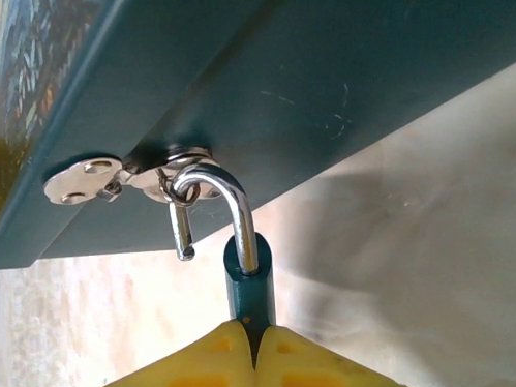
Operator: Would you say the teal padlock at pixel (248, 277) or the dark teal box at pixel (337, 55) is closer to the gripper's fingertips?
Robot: teal padlock
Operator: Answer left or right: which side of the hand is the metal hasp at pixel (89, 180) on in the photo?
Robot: left
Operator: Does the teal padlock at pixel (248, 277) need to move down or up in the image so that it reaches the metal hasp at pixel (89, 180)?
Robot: up
